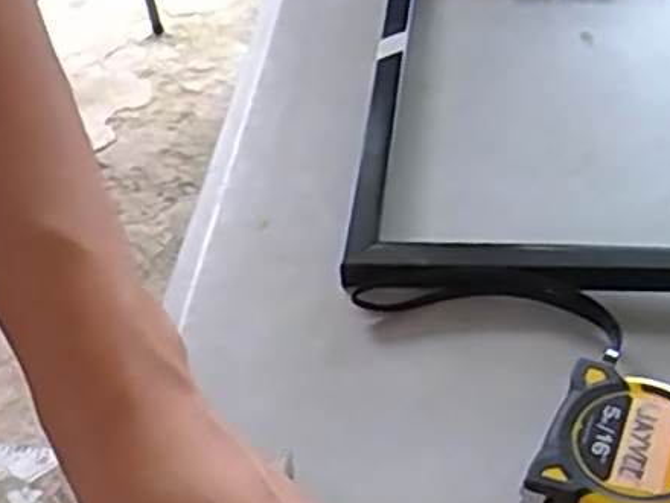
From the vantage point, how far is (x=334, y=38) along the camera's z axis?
2.008 ft

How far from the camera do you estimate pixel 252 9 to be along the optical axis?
7.253ft

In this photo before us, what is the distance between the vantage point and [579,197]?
1.579 ft

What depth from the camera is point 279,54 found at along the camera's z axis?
0.62 meters

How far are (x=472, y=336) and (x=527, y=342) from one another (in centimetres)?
2.6

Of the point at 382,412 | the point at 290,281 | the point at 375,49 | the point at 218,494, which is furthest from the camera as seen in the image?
the point at 375,49

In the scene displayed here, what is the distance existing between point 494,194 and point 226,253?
14.9 centimetres

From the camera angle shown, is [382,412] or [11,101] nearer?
[11,101]

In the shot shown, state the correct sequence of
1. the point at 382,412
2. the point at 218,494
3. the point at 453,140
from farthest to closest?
the point at 453,140, the point at 382,412, the point at 218,494

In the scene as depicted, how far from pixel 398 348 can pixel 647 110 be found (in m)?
0.24

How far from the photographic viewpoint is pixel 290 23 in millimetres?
645

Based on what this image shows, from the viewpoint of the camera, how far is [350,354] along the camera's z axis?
42.8 centimetres

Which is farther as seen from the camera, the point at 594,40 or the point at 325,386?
the point at 594,40

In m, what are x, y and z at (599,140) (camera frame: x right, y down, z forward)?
(0.157, -0.065, 0.526)

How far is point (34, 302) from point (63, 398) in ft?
0.11

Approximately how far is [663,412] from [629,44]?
0.33 metres

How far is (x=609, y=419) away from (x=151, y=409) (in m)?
0.17

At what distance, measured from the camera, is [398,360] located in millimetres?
419

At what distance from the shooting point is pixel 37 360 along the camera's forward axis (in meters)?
0.29

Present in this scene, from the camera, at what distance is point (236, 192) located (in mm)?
525

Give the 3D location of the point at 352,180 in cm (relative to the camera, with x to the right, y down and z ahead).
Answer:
(1.0, -4.0, 50.5)

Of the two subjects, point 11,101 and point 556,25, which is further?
point 556,25

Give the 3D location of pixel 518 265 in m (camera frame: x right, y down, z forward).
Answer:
(0.091, 0.007, 0.441)
